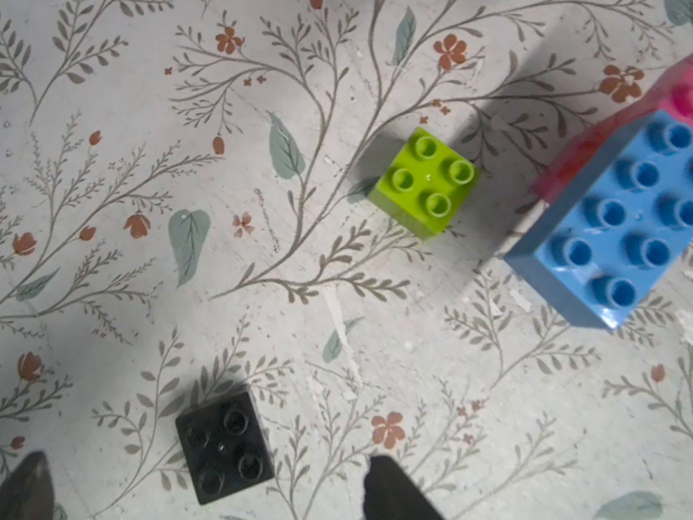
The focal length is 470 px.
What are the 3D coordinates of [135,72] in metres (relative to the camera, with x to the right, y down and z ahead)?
(-0.104, -0.087, 0.210)

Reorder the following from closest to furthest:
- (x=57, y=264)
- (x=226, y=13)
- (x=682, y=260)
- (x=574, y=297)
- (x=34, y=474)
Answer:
(x=34, y=474) < (x=574, y=297) < (x=57, y=264) < (x=226, y=13) < (x=682, y=260)

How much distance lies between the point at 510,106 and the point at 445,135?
33mm

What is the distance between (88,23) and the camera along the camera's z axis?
20.7cm

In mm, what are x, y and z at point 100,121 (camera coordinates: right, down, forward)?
(-120, -63, 205)

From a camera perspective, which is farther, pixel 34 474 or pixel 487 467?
pixel 487 467

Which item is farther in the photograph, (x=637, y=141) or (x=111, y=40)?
(x=111, y=40)

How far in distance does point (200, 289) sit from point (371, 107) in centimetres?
11.4

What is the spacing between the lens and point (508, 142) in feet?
0.781

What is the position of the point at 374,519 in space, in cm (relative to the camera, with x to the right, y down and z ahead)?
(0.4, 4.6, 10.0)

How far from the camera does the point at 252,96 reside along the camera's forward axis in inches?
8.63

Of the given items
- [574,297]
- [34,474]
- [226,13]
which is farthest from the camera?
[226,13]

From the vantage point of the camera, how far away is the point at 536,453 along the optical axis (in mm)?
226

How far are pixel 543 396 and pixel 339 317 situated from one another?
0.087 m

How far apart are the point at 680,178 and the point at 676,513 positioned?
0.129 meters

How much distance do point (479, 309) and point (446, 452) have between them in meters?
0.057

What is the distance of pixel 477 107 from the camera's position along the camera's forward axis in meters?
0.237

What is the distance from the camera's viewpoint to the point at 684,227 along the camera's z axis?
0.174 metres

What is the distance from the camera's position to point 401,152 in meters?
0.209

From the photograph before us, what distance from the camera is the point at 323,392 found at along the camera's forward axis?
0.213 meters

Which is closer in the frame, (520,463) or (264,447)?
(264,447)

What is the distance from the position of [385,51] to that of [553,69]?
0.076 meters

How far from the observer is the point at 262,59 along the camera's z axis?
0.222 m
